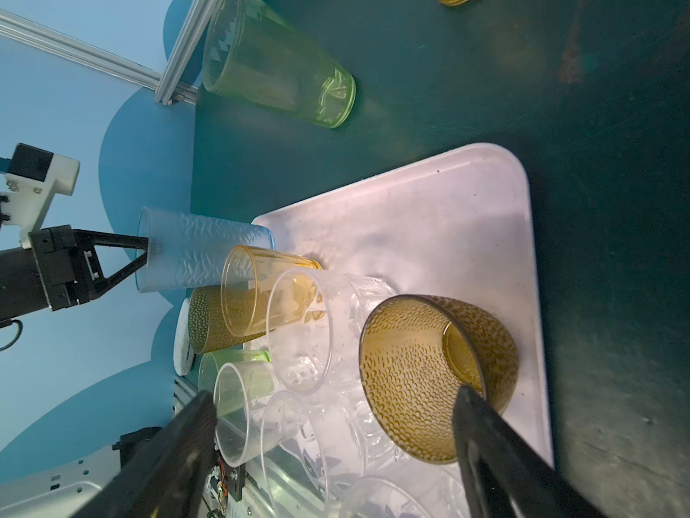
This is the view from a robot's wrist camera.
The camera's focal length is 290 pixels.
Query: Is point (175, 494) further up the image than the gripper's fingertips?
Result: no
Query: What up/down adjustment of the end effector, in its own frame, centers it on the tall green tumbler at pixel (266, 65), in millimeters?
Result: up by 98 millimeters
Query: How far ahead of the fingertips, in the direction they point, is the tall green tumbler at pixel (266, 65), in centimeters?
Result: 22.0 centimeters
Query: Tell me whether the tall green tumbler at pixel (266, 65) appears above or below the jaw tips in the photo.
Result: above
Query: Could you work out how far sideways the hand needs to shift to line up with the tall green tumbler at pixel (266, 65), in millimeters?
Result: left by 48 millimeters
